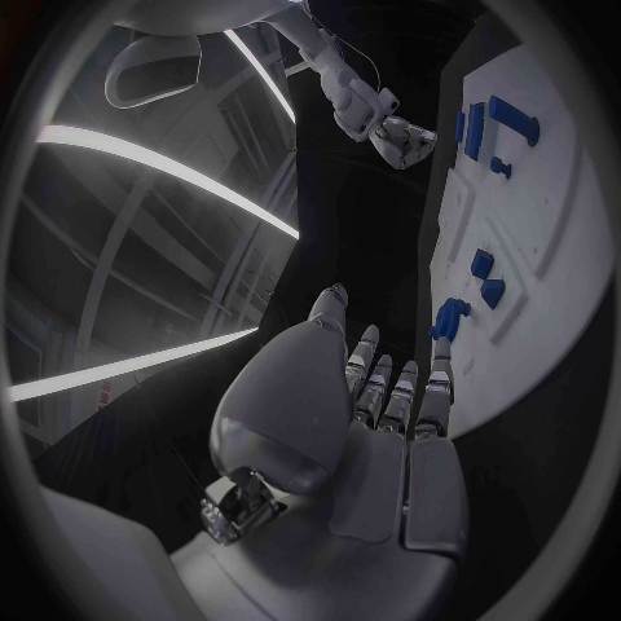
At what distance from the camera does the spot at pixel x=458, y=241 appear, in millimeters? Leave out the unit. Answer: 194
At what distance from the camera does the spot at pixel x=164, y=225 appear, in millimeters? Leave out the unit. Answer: 1565
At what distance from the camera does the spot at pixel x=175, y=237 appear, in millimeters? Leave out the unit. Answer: 1711
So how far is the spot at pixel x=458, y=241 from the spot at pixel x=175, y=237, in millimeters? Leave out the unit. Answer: 2522
